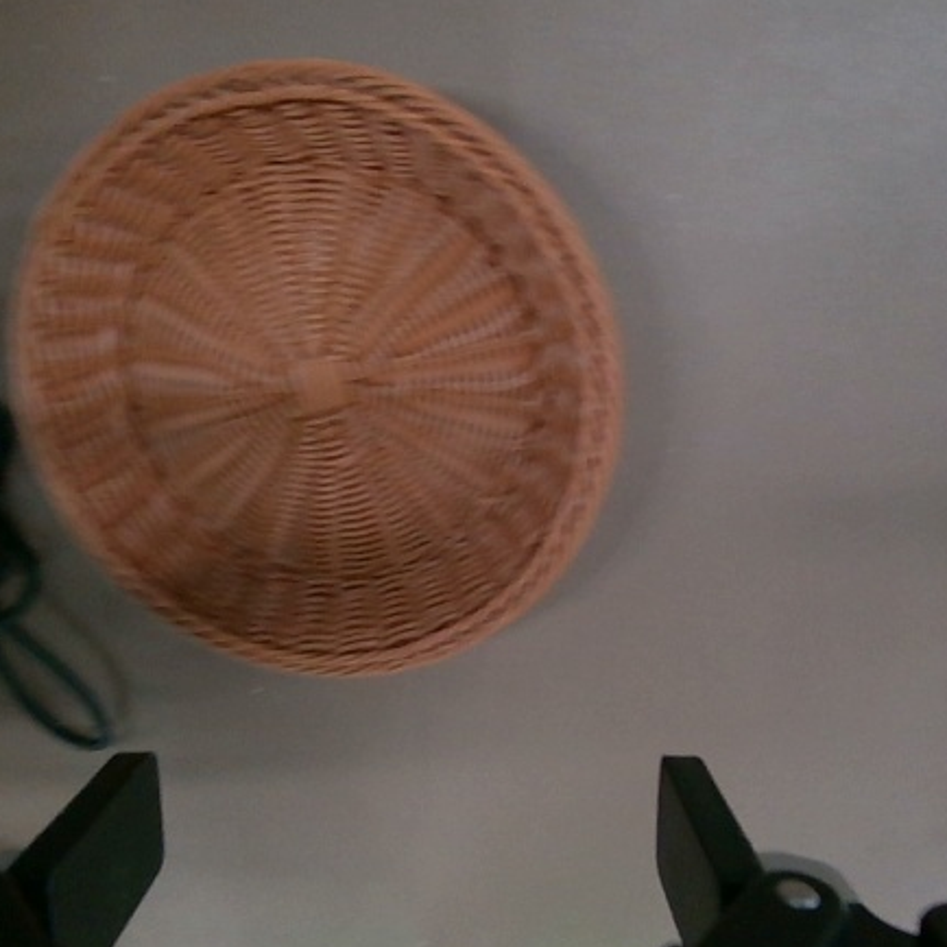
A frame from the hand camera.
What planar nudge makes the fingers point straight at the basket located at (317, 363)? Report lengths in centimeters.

left: 7.0, then up: 7.4

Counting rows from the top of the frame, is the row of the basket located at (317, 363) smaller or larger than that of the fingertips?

smaller

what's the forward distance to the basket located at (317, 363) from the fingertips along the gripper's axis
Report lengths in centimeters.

28.9

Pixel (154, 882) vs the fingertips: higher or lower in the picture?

lower

